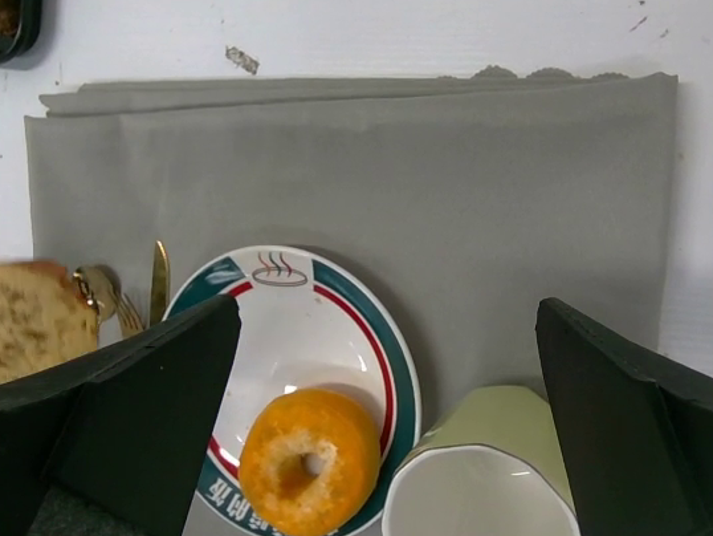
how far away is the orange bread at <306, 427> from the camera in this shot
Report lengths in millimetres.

The depth is 311 mm.

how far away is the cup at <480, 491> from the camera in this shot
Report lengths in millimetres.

The depth is 245 mm.

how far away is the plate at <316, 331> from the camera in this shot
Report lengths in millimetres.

The depth is 347 mm.

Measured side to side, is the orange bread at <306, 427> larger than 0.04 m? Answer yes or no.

Yes

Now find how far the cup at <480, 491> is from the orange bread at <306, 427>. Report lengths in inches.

Straight line: 4.6 in.

